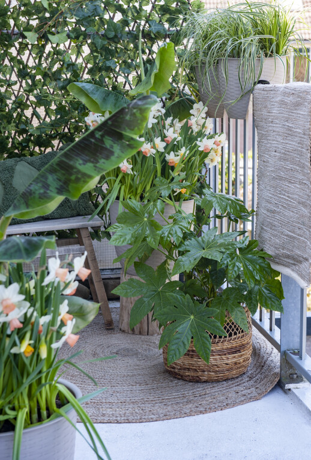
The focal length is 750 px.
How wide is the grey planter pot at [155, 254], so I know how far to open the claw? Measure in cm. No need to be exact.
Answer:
About 29 cm.
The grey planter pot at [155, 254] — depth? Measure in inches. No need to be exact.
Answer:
114 in or so.
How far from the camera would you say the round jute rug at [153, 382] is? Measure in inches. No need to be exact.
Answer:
The depth is 101 in.
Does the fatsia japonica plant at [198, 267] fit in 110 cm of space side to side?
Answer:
yes
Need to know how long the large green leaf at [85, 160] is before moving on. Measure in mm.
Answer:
That's around 445 mm.
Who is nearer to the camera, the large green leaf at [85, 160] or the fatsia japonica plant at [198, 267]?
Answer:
The large green leaf is in front.
